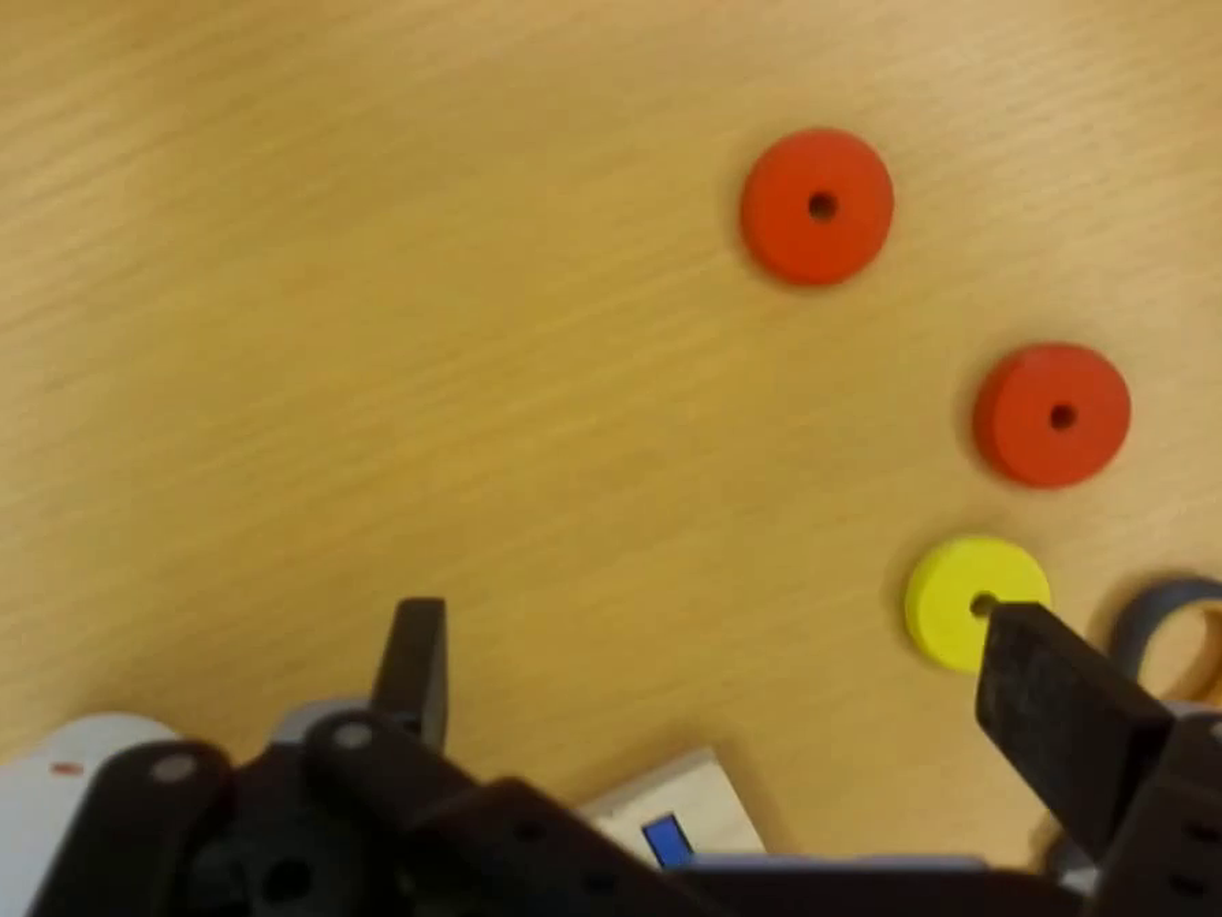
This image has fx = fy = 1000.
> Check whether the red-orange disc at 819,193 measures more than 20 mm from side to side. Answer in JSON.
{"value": true}
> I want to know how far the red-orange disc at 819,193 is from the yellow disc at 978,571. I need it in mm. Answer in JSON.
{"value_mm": 107}
